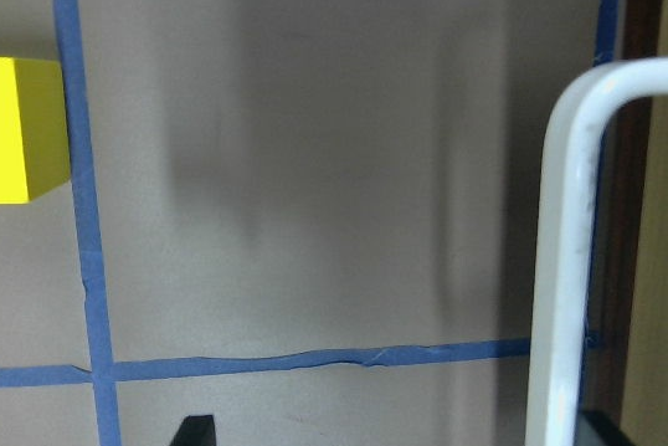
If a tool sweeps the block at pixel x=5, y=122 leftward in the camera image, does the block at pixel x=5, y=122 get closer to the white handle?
no
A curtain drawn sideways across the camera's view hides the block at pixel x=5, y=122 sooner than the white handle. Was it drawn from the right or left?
left
